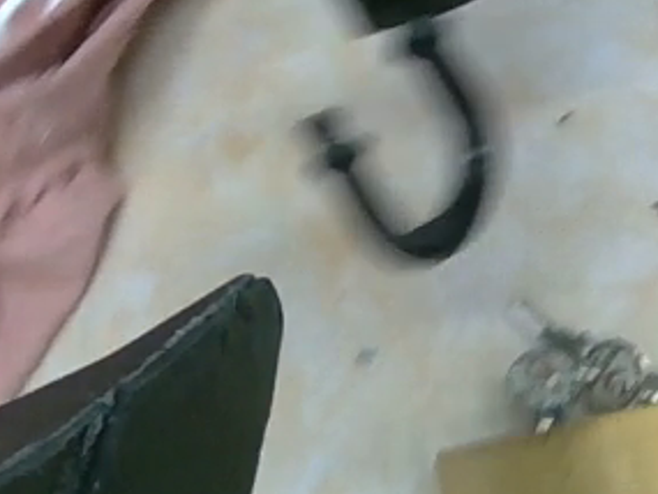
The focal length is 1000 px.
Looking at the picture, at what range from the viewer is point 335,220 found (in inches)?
12.40

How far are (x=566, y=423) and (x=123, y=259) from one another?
0.16 meters

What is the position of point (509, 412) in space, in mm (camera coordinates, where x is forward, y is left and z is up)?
(275, -50, -46)

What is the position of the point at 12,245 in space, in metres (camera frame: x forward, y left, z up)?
(0.338, 0.096, 0.001)

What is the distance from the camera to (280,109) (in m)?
0.33

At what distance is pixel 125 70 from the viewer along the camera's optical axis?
0.37 metres

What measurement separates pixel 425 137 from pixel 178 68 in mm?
98

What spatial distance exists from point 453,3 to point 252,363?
0.10m

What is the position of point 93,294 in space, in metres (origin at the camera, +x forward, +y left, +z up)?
(0.350, 0.074, -0.015)

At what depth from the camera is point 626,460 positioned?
241mm

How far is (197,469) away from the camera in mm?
121

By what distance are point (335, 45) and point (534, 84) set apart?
7.1 cm

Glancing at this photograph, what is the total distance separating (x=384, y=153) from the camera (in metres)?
0.31

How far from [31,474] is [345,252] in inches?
8.92

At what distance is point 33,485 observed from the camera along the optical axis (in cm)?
8.5

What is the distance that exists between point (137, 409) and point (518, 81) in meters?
0.22

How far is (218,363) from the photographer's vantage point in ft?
0.42

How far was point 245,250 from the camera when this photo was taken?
1.074 feet
